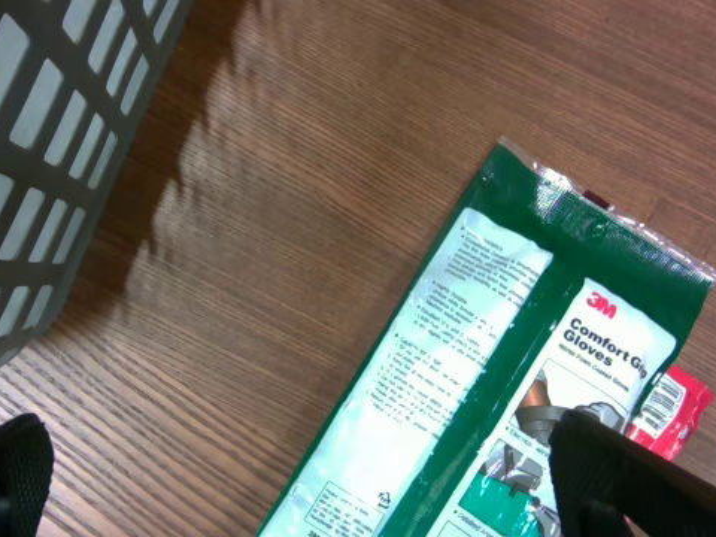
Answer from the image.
<question>With pixel x growing to the right, is the x of the pack near (539, 325) minus the x of the red snack packet near (663, 427) negative or positive?</question>
<answer>negative</answer>
<question>If the red snack packet near (663, 427) were shoved straight toward the pack near (539, 325), which way would it slide in the camera's view, left or right?</question>
<answer>left</answer>
